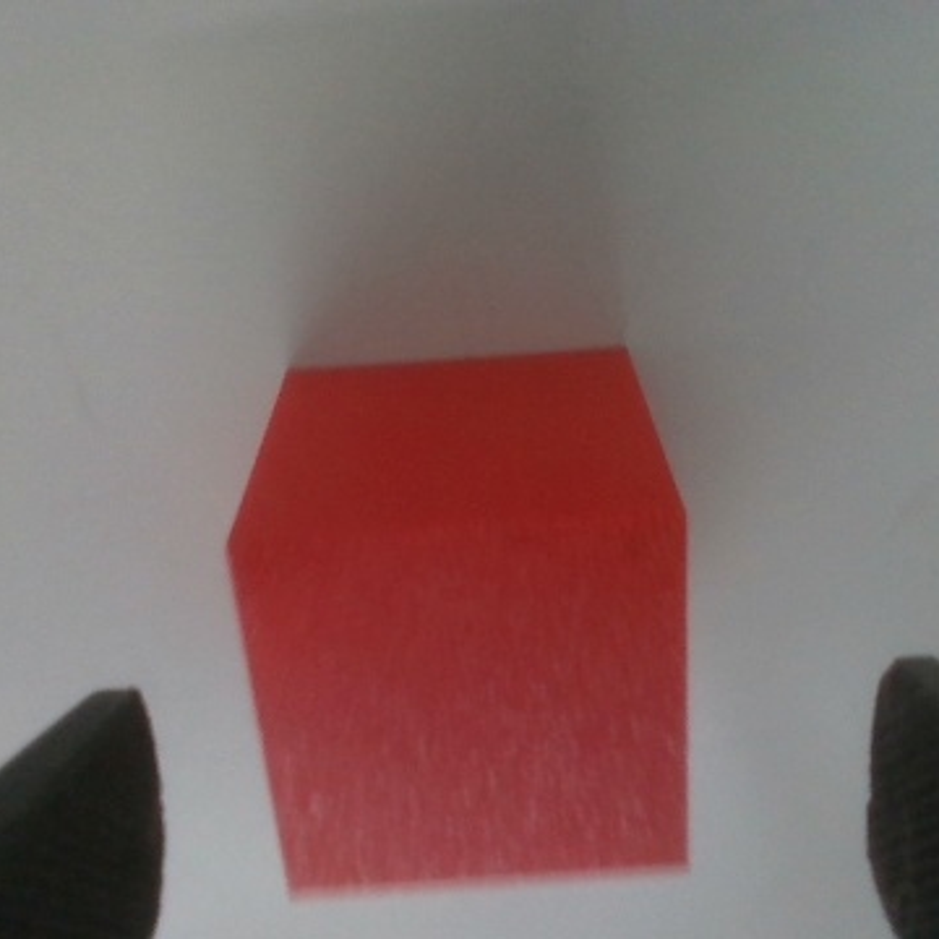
[request] What length does the red cube have (inches)?
[reply] Maybe 2.7 inches.
[request] How wide is the red cube from the gripper's point of view (inches)?
[reply] About 1.8 inches, judging by the image.
[request] Need depth of the red cube from the camera. (Unit: inches)
[reply] About 4.8 inches from the camera.
